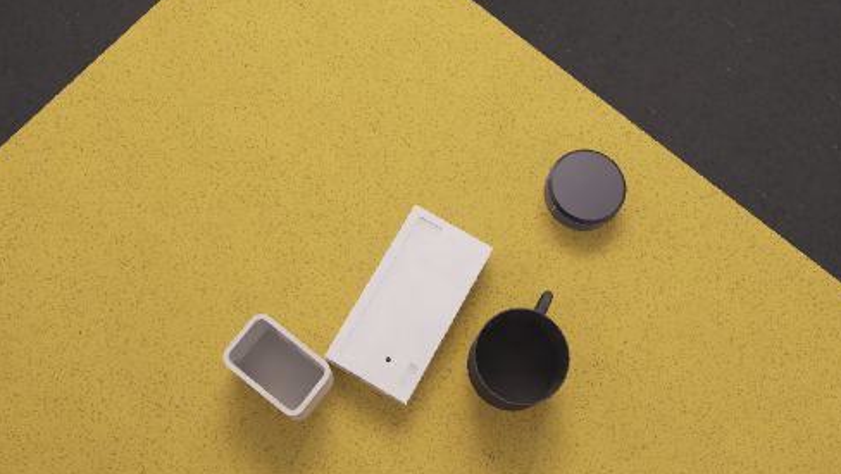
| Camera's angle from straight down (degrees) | 15 |
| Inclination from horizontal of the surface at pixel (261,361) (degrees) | 0 |
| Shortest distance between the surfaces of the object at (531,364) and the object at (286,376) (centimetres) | 13.8 |
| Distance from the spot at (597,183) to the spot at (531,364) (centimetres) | 20.4 |
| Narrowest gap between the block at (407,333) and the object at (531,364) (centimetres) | 2.9 |
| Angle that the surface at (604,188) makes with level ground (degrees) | 0 |
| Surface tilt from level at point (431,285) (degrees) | 0 |
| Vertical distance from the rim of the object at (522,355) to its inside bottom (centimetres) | 7.2 |
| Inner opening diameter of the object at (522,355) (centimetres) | 9.0 |
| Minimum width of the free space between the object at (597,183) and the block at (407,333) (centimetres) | 8.2 |
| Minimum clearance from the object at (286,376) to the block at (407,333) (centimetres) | 0.5 |
